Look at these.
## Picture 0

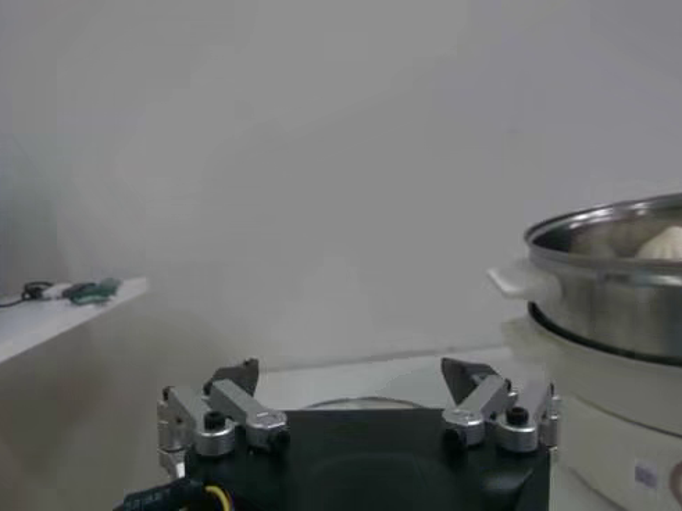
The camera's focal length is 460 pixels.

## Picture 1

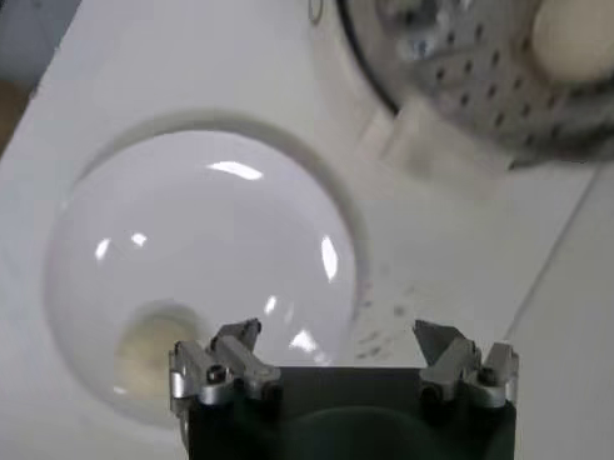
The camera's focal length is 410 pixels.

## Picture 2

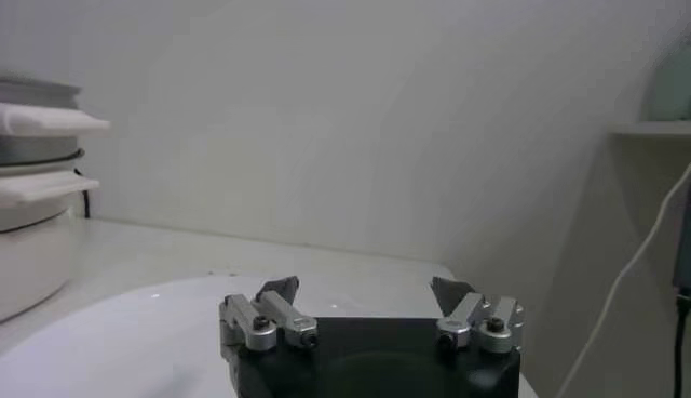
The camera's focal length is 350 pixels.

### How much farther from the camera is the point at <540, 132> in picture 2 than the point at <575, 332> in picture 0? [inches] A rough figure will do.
9 inches

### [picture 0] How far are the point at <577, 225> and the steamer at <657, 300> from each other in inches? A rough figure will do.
9 inches

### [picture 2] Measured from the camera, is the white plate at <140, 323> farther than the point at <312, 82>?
no

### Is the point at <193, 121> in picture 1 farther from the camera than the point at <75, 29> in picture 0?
no

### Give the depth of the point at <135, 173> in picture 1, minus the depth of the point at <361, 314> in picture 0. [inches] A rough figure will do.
-14 inches

